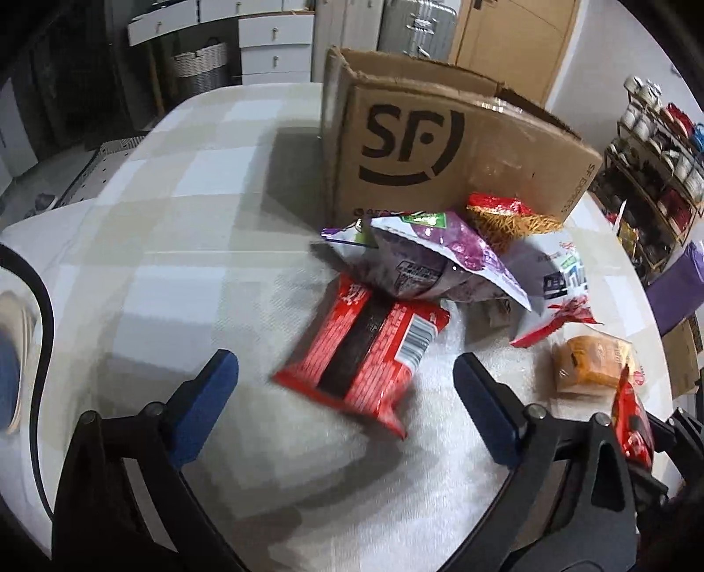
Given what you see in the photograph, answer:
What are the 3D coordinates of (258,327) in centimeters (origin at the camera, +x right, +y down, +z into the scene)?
(-5.5, 3.1, 15.9)

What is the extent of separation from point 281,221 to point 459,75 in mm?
265

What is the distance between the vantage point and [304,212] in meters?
0.217

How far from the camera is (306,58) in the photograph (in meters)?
1.209

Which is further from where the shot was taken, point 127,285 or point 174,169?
point 174,169

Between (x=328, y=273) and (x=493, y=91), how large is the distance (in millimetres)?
304

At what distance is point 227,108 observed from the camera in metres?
0.341

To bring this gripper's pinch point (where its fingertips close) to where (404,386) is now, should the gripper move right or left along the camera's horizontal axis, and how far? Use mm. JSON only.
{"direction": "right", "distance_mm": 30}

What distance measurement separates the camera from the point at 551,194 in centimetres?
16.9

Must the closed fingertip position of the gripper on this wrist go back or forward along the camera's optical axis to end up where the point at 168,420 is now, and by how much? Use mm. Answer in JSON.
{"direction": "back", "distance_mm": 72}

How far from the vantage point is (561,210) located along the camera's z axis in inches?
7.24

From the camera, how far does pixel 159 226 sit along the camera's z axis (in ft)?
0.635

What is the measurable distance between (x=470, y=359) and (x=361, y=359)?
0.176 ft

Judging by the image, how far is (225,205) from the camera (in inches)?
8.45

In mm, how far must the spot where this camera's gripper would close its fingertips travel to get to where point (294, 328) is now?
44

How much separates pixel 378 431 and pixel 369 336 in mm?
56

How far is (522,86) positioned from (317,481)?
10.683 feet

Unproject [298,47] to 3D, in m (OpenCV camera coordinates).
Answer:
(-0.282, -1.344, 1.137)

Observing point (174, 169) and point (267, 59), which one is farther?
point (267, 59)

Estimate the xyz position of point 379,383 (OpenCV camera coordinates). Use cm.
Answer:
(1.6, 5.1, 12.1)

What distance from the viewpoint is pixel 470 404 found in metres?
0.091

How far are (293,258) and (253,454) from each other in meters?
0.132

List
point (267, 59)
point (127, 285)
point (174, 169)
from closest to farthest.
1. point (127, 285)
2. point (174, 169)
3. point (267, 59)

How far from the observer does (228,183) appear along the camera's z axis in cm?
23.1

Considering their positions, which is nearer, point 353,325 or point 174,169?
point 353,325

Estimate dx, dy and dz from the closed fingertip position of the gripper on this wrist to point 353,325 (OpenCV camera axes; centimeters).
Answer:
(0.4, -0.9, 1.0)

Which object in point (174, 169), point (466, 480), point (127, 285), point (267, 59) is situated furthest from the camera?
point (267, 59)
